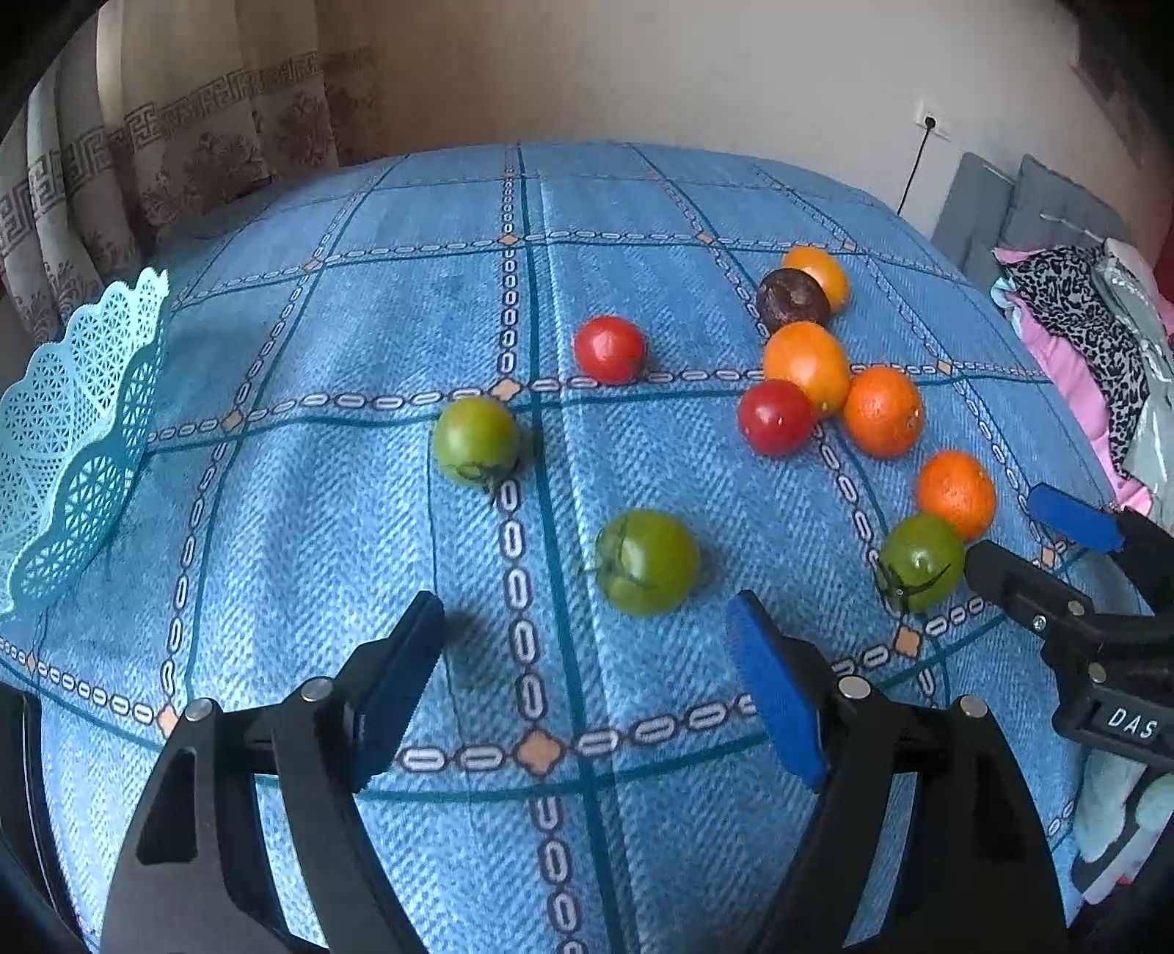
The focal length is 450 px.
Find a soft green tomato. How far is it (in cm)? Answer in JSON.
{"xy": [646, 555], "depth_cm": 11.3}
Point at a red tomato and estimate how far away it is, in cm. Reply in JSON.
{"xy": [609, 346], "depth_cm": 16.3}
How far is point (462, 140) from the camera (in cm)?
82.5
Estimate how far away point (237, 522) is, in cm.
12.7
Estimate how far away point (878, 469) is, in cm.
16.1
